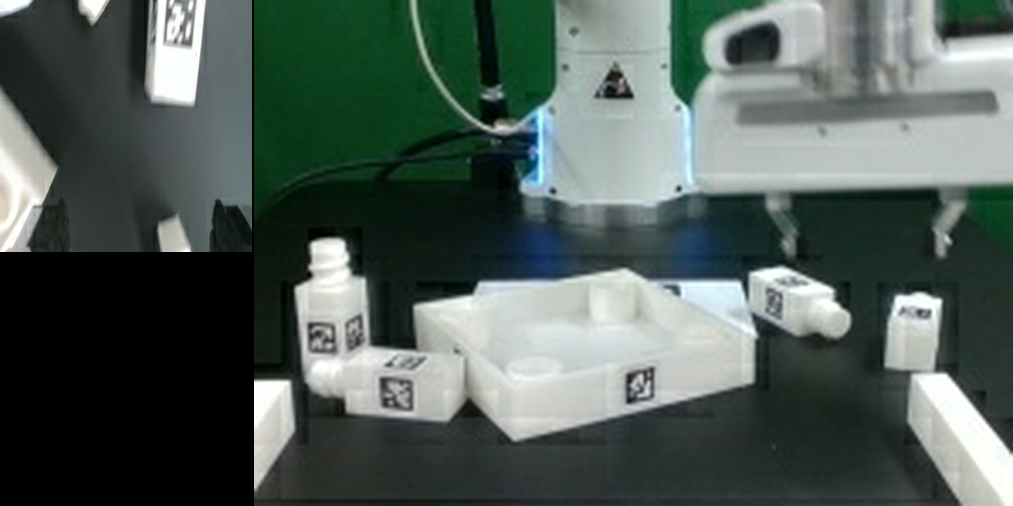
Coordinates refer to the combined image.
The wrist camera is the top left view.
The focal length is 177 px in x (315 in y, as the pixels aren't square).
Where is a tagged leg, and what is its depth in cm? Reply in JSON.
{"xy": [177, 51], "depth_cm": 11.6}
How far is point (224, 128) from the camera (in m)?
0.154
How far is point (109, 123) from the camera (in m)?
0.146
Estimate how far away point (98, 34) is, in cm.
13.4
